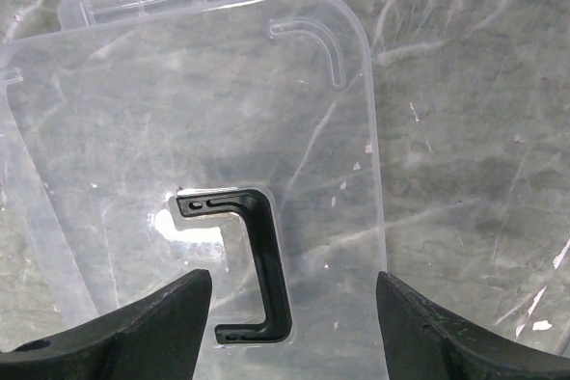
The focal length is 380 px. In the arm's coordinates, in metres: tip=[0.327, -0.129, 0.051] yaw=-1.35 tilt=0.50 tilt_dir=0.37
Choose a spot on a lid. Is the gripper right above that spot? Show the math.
Lid: at (140, 115)
Where the gripper would land: (318, 241)
Gap right in the image ≈ -0.082 m
Gap up in the image ≈ 0.060 m
Image right, in the arm's axes = (cos(yaw), sin(yaw)) = (cos(-1.35), sin(-1.35)) = (0.219, -0.976)
Image up, in the arm's axes = (-sin(yaw), cos(yaw)) = (0.976, 0.219)
Move = gap right * image right + gap up * image up = -0.082 * (0.219, -0.976) + 0.060 * (0.976, 0.219) = (0.041, 0.093) m
New position = tip + move = (0.327, -0.129) + (0.041, 0.093) = (0.368, -0.036) m
Length of the move = sqrt(0.041^2 + 0.093^2) = 0.102 m
Lined up (within 0.02 m)? 0.102 >= 0.02, so no
